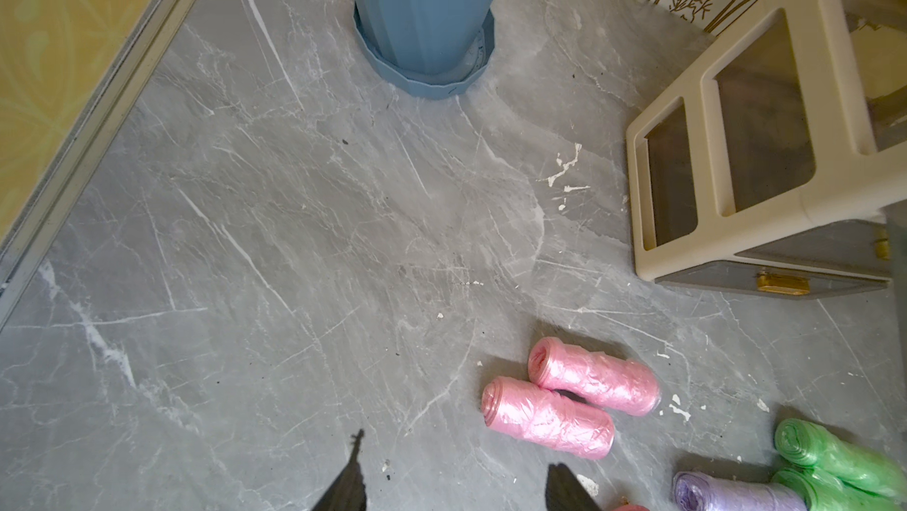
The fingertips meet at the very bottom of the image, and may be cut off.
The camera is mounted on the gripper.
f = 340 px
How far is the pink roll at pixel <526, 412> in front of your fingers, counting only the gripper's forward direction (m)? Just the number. 0.121
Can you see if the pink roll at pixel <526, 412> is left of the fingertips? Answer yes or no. no
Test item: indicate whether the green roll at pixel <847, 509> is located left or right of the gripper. right
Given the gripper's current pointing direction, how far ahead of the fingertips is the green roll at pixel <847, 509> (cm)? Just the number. 11.6
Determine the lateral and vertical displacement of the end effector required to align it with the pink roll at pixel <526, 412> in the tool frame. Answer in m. 0.056 right, then 0.097 down
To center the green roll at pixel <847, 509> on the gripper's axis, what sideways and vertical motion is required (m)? 0.340 right, then 0.197 down
